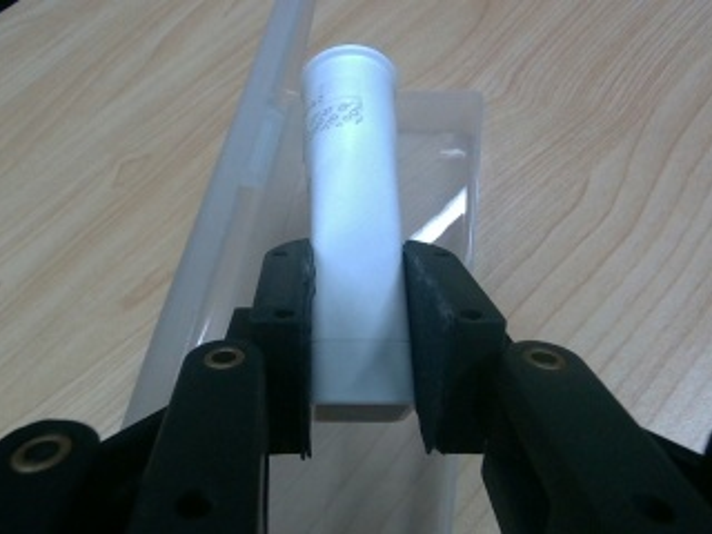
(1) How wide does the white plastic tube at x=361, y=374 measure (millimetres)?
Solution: 19
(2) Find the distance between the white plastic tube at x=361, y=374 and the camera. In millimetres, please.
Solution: 91
